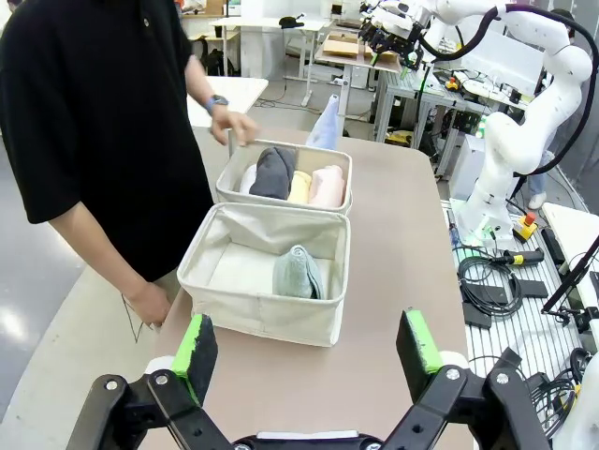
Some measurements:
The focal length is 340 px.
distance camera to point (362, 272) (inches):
28.6
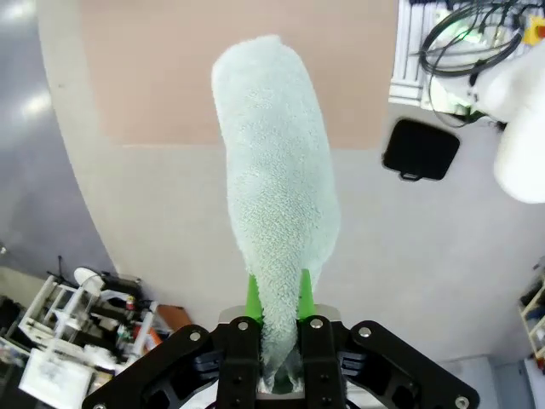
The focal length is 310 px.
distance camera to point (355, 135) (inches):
22.1
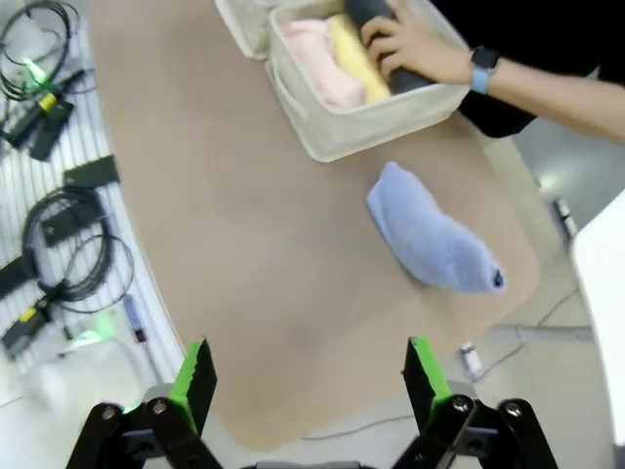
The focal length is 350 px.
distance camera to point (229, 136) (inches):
20.9
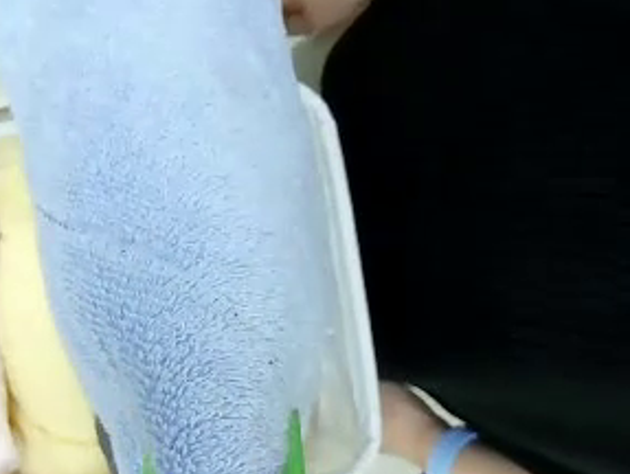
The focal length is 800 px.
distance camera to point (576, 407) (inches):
15.3
